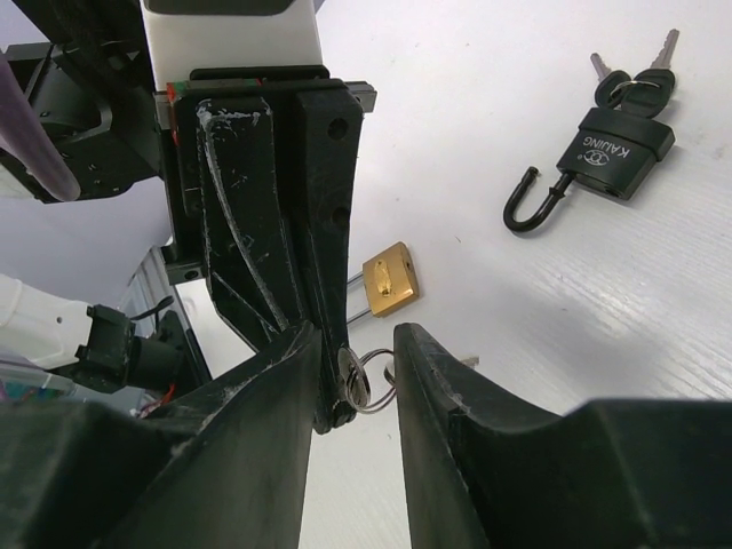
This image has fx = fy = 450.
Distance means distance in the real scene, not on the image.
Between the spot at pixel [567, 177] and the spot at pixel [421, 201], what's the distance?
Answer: Approximately 138 mm
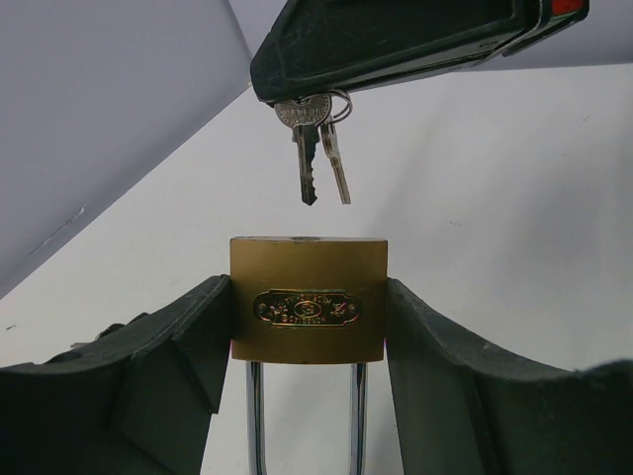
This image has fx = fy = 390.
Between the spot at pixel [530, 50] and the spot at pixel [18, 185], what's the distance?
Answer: Approximately 728 mm
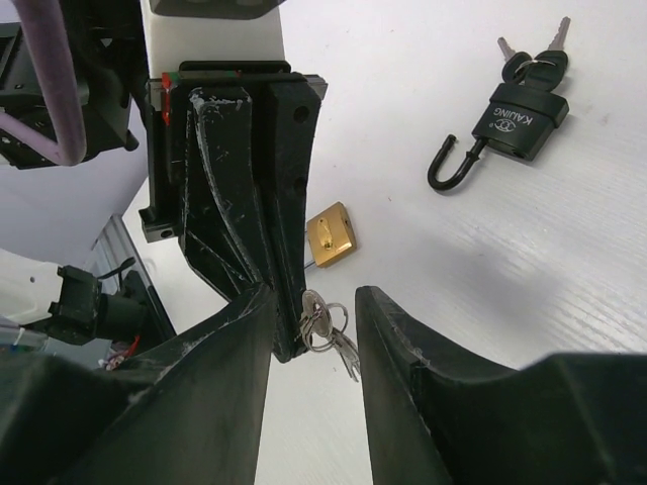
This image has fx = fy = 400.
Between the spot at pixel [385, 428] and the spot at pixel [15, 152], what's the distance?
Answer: Approximately 262 mm
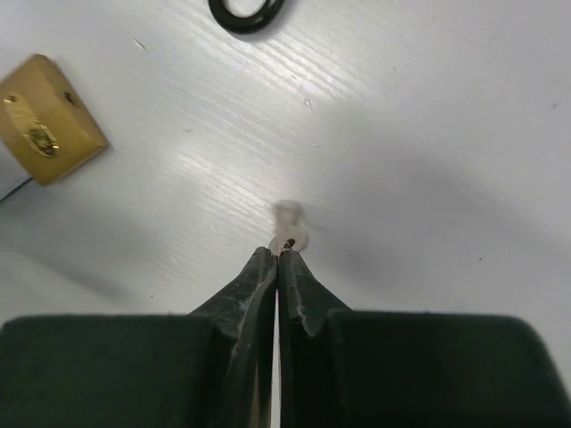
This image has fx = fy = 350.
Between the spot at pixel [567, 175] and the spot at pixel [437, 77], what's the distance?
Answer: Approximately 85 mm
